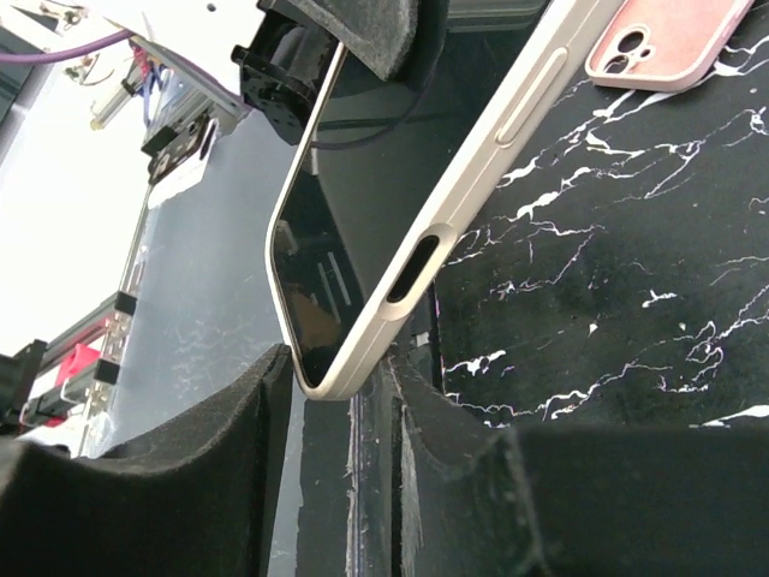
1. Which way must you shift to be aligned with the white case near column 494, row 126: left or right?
Right for the white case near column 494, row 126.
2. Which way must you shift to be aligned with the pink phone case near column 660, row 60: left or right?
Right for the pink phone case near column 660, row 60.
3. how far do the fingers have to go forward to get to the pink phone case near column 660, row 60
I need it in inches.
Close to 9 inches.
